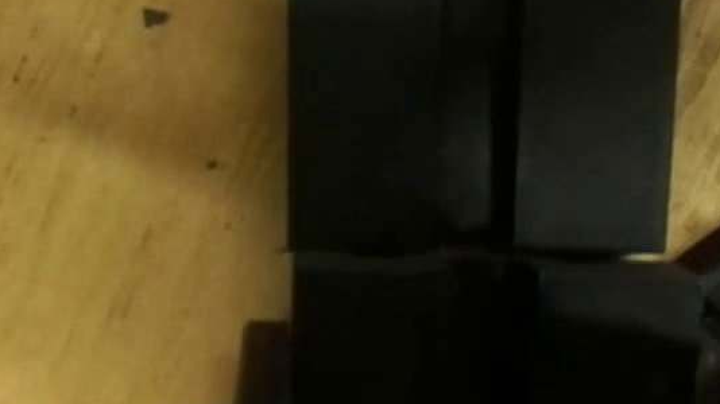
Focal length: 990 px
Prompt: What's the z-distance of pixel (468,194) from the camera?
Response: 15.0 centimetres

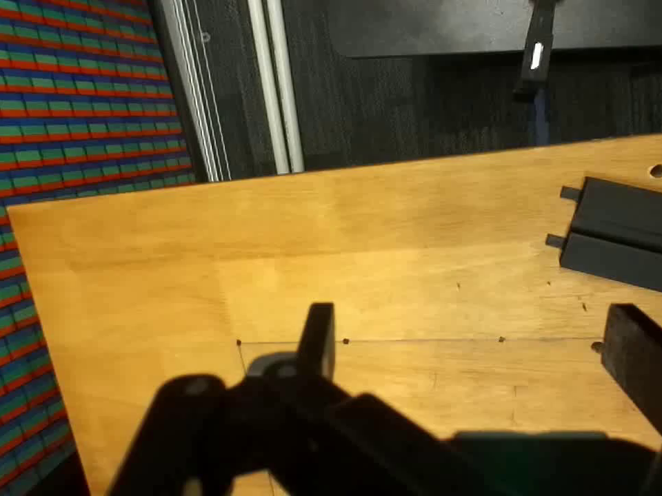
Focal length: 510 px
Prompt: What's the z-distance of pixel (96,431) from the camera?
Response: 56.0 centimetres

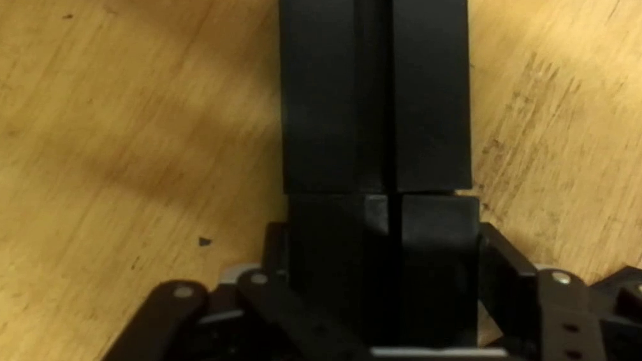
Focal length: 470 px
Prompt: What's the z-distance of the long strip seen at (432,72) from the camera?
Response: 16.4 centimetres

